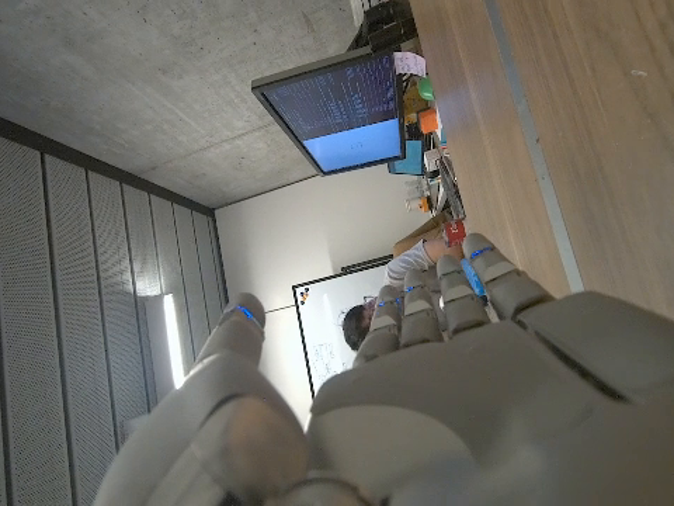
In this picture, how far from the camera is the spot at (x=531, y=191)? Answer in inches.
About 10.3in from the camera.
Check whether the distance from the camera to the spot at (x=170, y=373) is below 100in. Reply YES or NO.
YES
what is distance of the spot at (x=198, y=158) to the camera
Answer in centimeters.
Around 187.4cm.
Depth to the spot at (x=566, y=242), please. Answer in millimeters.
It's about 225mm away.
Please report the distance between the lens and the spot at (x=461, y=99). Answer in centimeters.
39.6cm from the camera.
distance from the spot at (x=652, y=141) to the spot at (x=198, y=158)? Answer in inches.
About 80.2in, straight-line.
